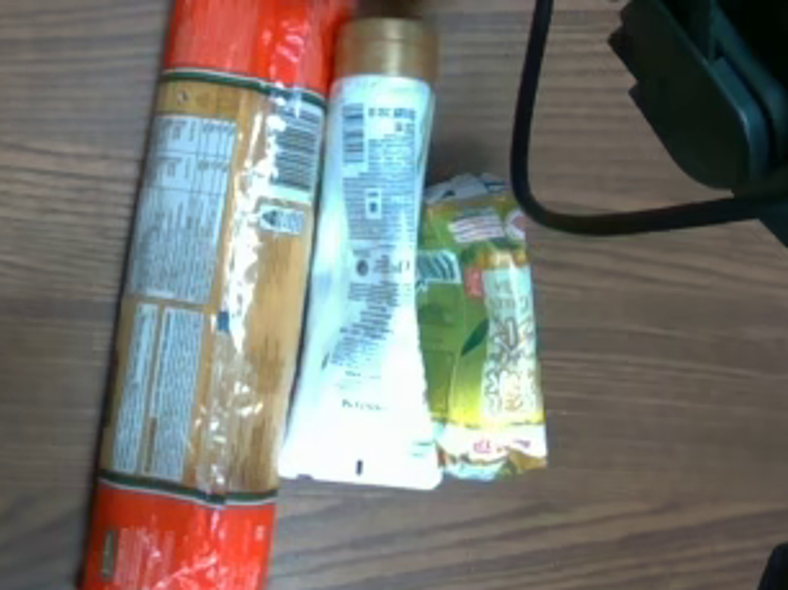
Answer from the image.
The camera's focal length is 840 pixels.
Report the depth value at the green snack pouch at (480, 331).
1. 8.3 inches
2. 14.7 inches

2

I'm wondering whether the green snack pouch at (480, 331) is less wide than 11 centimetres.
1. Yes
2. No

1

